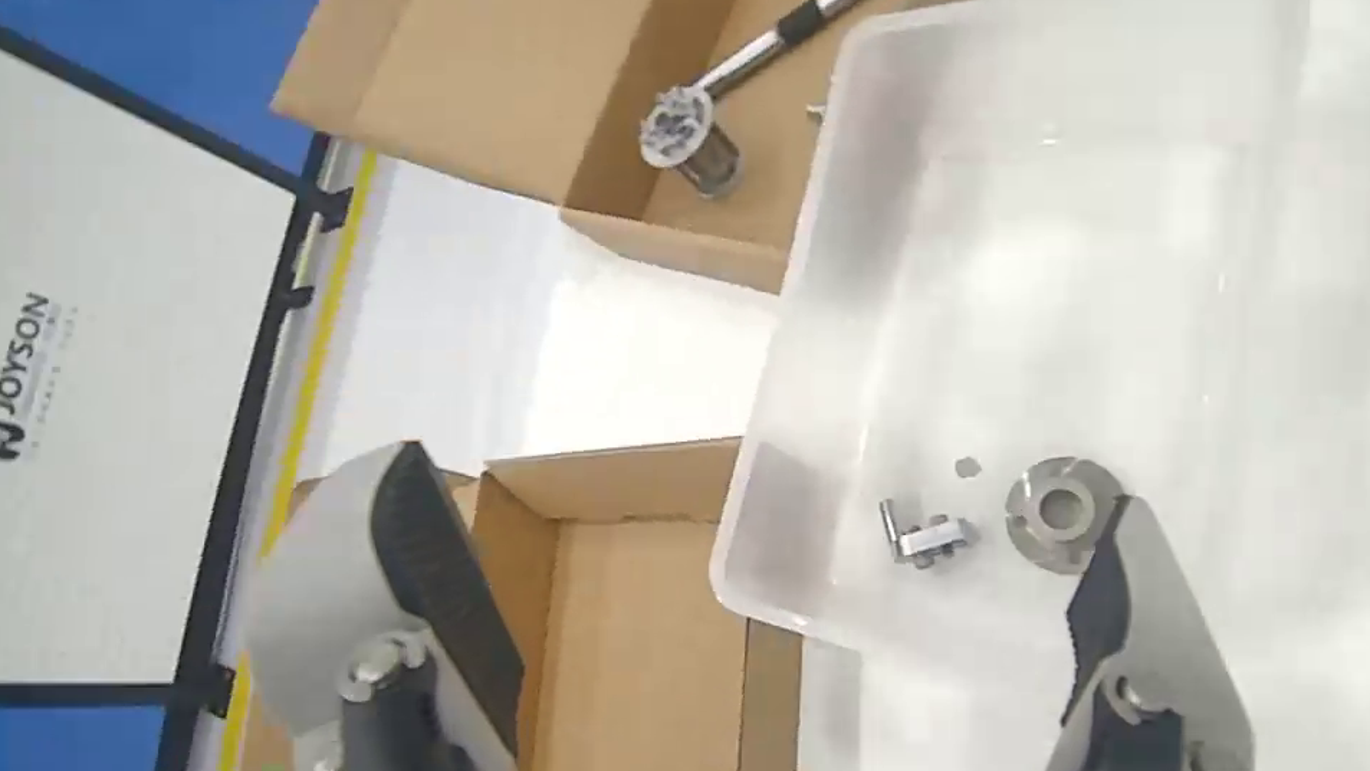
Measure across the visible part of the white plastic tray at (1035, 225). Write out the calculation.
Actual size ≈ 21.0 cm
Opposite edges: (796, 238), (1239, 350)
Size in pixels = √((1239 − 796)² + (350 − 238)²) = 457 px
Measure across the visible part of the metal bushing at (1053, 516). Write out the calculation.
Actual size ≈ 5.3 cm
Opposite edges: (1031, 562), (1082, 459)
Size in pixels = √((1082 − 1031)² + (562 − 459)²) = 115 px
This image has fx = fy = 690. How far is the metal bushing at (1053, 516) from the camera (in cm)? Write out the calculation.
Depth = focal length × actual size / size in pixels = 690 × 5.3 / 115 = 31.8 cm
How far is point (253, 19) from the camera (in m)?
1.805
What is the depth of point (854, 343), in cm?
39.0
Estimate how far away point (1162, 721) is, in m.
0.079
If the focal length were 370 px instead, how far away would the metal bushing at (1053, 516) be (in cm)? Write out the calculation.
Depth = focal length × actual size / size in pixels = 370 × 5.3 / 115 = 17.1 cm
